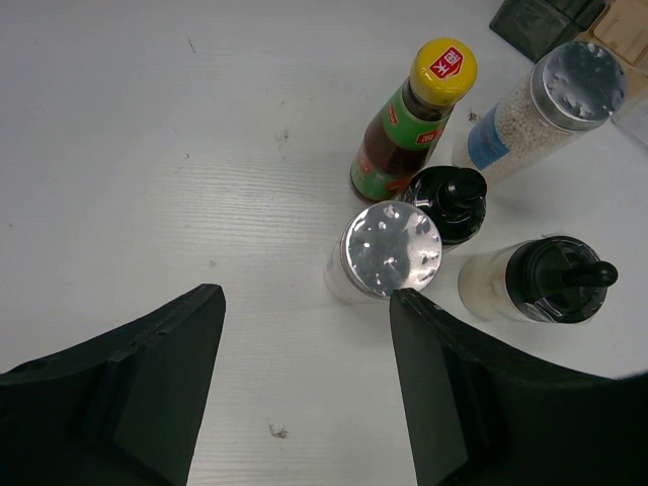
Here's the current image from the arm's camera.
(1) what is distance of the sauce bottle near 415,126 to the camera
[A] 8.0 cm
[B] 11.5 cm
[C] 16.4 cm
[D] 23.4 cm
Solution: D
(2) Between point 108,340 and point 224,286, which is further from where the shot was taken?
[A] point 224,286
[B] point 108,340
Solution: A
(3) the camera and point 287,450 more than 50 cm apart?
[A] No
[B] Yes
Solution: A
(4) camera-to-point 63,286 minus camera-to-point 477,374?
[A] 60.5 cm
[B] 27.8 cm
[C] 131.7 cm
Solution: B
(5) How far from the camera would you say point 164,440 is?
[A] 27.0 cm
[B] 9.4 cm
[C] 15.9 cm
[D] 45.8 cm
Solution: B
